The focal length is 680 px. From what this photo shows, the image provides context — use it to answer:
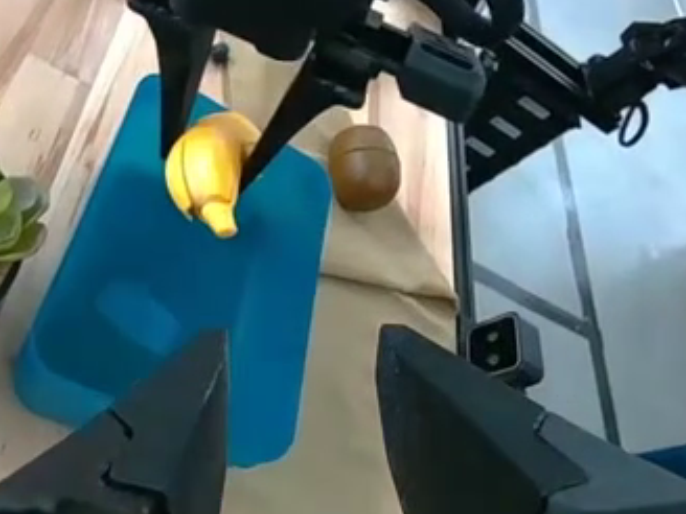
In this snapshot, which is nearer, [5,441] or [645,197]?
[5,441]

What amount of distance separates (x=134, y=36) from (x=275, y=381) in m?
0.276

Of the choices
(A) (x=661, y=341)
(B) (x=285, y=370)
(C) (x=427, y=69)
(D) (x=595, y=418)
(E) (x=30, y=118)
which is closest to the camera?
(C) (x=427, y=69)

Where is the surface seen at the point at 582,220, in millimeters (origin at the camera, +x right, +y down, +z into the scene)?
(999, -157, 3016)

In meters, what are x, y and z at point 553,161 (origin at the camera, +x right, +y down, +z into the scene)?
(0.912, -0.421, 3.118)

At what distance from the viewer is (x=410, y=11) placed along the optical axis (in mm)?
745

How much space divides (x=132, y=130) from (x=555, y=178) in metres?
2.878

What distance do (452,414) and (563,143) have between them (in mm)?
3399

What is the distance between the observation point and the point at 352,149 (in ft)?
1.631

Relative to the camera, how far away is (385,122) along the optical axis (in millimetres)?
615

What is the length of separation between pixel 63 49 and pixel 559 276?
97.71 inches

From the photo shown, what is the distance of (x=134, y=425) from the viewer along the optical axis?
0.069 m

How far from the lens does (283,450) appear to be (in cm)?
30.6

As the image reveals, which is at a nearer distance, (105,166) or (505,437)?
(505,437)

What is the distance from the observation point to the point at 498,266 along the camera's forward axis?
2.465 meters

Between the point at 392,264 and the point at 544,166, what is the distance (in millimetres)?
2699

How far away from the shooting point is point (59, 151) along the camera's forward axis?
38.4 cm

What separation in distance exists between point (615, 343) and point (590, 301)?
0.583ft

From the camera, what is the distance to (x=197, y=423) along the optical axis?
2.84 inches

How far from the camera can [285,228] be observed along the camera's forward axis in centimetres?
42.6

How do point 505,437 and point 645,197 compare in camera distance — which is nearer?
point 505,437

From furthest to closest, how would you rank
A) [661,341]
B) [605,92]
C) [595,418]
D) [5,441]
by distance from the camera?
1. [661,341]
2. [595,418]
3. [605,92]
4. [5,441]

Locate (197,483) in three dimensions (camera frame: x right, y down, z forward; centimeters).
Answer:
(-1.6, 2.5, 7.4)
